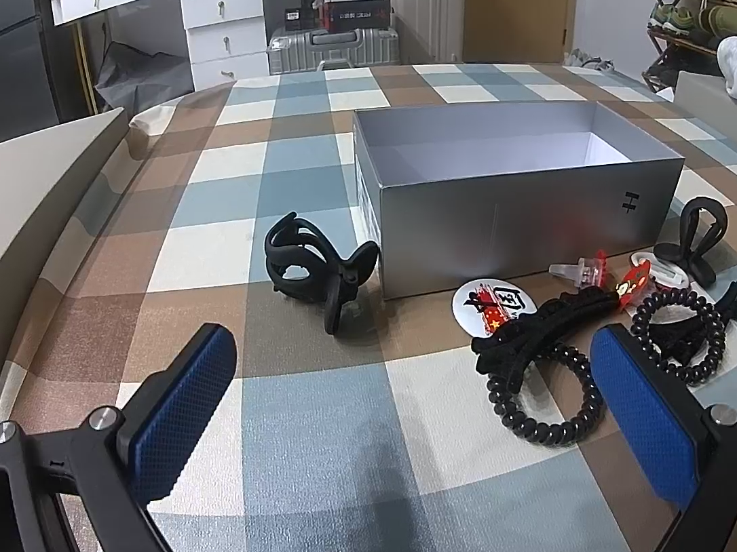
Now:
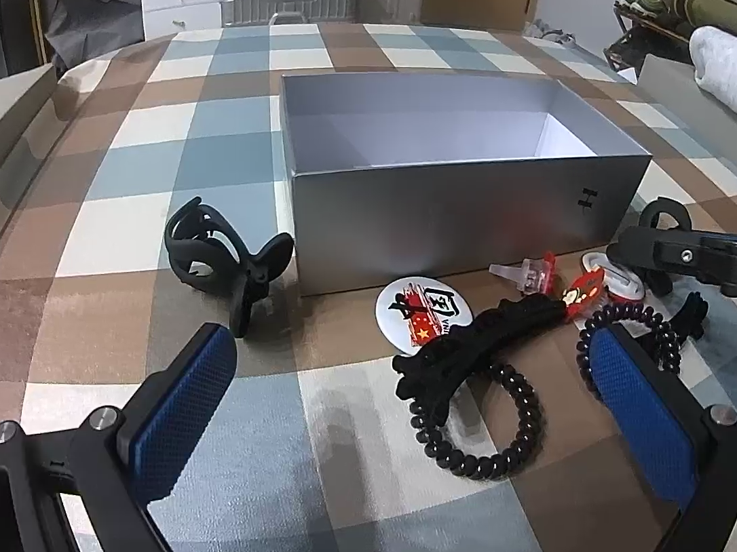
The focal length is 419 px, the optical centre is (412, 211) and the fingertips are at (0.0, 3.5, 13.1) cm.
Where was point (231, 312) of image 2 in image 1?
[326, 312]
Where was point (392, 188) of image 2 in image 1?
[462, 198]
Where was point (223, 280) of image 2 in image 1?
[318, 283]
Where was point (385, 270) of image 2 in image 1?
[457, 274]
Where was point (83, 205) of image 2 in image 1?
[168, 232]
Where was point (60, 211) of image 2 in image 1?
[146, 238]
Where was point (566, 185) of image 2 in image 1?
[610, 190]
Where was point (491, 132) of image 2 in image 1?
[541, 150]
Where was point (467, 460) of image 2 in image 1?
[539, 427]
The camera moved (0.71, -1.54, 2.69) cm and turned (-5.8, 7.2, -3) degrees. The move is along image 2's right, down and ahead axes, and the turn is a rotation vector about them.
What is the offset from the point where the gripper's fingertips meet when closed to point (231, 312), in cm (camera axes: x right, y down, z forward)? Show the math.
Same point in image 1: (326, 312)
Lens distortion: too large to triangulate
Depth ≈ 14.3 cm
Right of the camera ≈ -6.8 cm
Down from the camera ≈ 3.8 cm
Offset = (right, down, depth) − fingertips = (-6.8, 3.8, 14.3) − (0.0, 3.5, 13.1) = (-6.8, 0.3, 1.2) cm
Would the fingertips close on that exact spot? no
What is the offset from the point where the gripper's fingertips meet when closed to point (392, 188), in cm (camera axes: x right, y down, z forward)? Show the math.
Same point in image 1: (462, 198)
Lens distortion: small
Corrected for the turn = (462, 198) rotated by (5.8, -7.2, 3) degrees = (411, 157)
Shift in y = 157 − 188 = -31 px
Pixels from centre = 157 − 211 = -54 px
Depth = (focal length × move down − pixels from centre × move ahead) ÷ shift = (419 × (-1.54) − (-54) × 2.69) ÷ (-31) = (-645.26 − (-145.26)) ÷ (-31) = -500 ÷ (-31) = 16.1 cm
Right of the camera = (x − centre x) × depth ÷ focal length = (392 − 412) × 16.1 ÷ 419 = -0.8 cm
Down from the camera = (y − centre y) × depth ÷ focal length = (188 − 211) × 16.1 ÷ 419 = -0.9 cm
Offset = (right, down, depth) − fingertips = (-0.8, -0.9, 16.1) − (0.0, 3.5, 13.1) = (-0.8, -4.4, 3.0) cm
Would the fingertips close on that exact spot? no
